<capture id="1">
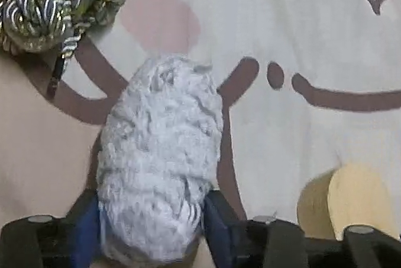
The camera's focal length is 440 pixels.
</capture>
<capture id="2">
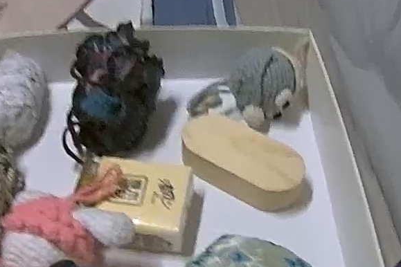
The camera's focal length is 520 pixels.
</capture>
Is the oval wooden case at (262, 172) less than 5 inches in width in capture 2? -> yes
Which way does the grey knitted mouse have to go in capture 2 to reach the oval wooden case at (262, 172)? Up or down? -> down
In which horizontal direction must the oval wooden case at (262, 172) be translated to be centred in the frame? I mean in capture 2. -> left
